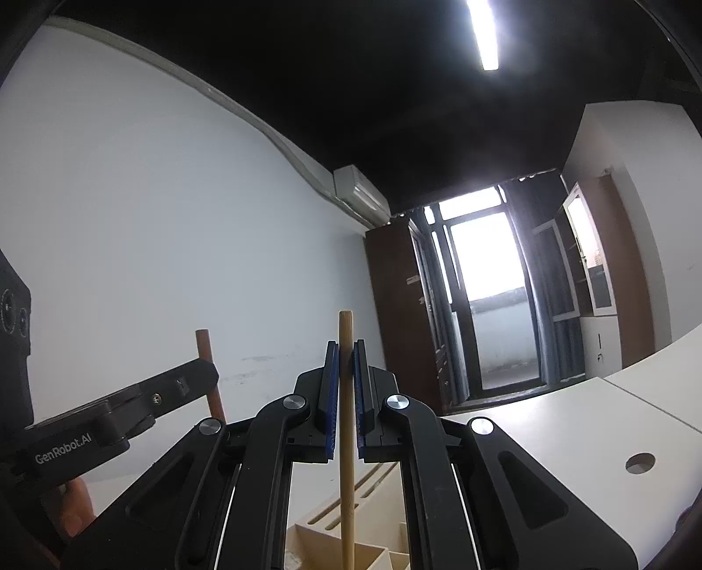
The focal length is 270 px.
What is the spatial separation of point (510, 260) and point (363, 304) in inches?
74.62

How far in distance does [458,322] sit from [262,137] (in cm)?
270.7

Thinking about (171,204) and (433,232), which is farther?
(433,232)

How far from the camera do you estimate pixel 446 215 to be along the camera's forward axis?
3.13 metres

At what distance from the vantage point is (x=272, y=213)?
4.489 ft

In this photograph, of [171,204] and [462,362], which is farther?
[462,362]

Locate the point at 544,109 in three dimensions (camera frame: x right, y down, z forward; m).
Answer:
(1.854, -1.703, 1.649)

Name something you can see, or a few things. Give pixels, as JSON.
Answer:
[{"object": "lighter wooden handle", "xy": [347, 461]}, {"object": "brown handle", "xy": [206, 351]}, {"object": "cream holder", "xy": [334, 539]}]

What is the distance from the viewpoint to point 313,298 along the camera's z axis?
153.2 centimetres

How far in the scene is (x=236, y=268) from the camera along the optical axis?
106.8 cm

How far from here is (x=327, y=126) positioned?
1958 millimetres

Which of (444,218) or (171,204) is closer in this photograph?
(171,204)

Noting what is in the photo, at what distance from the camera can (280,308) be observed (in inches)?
49.82

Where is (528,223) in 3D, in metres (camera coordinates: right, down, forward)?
(1.961, -0.698, 2.451)

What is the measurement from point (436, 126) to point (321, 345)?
2.18 metres

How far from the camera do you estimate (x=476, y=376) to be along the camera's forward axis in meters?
2.80

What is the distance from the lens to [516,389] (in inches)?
98.46

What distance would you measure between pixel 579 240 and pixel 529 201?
3.162 ft
